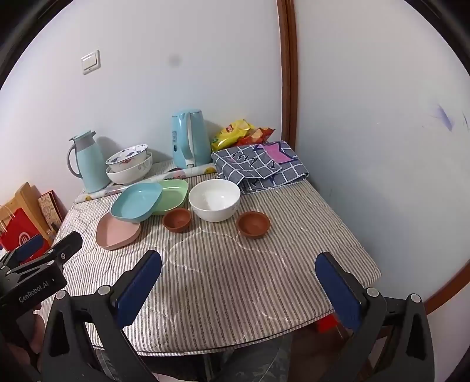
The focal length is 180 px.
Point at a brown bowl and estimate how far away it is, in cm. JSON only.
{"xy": [253, 224], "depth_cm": 40.9}
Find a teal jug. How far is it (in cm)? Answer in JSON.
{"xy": [88, 157], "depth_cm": 48.8}
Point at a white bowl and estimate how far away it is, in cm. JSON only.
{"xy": [214, 199], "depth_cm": 46.0}
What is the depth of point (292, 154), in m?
0.58
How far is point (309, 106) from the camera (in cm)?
59.3
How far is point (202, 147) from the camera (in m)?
0.60
